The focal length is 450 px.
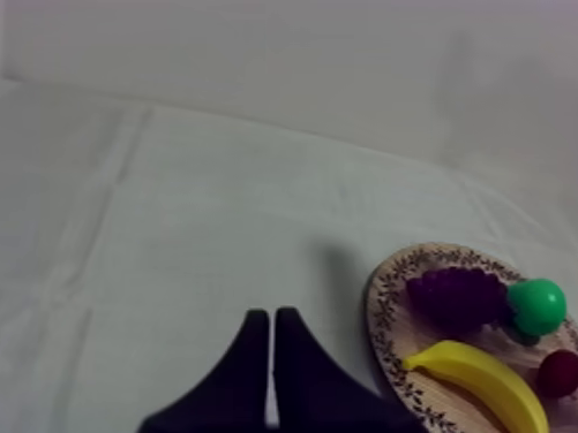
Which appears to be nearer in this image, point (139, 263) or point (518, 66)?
point (139, 263)

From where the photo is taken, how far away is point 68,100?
1.884ft

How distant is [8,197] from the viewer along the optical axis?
38.5 centimetres

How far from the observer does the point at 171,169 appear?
50.6cm

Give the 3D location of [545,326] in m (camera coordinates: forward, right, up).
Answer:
(0.411, 0.276, -0.116)

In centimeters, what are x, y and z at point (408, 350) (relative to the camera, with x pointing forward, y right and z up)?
(37.2, 10.7, -11.8)

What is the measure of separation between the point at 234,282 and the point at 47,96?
16.66 inches

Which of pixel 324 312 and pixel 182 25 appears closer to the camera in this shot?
pixel 324 312

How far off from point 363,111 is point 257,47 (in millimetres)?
196

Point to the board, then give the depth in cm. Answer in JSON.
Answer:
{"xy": [388, 334], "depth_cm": 37.3}

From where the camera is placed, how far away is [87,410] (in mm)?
253

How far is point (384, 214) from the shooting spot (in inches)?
22.23

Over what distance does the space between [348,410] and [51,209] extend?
40.7 cm

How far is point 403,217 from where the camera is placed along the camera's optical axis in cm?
57.3

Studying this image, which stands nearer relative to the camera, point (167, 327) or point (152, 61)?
point (167, 327)

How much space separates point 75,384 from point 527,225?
2.311 feet

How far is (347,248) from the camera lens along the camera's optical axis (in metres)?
0.49

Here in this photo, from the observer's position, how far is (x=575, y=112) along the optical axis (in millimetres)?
746
